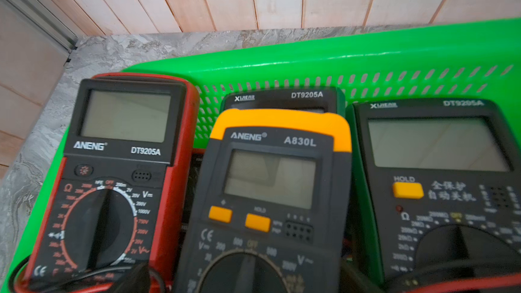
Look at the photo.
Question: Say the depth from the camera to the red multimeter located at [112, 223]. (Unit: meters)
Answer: 0.124 m

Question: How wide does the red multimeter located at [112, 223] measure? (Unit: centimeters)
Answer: 8.7 cm

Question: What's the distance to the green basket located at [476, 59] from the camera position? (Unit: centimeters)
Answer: 11.7 cm

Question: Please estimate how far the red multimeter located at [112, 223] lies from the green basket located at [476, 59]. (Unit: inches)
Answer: 9.2 in

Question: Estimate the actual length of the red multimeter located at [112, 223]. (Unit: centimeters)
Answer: 12.7 cm

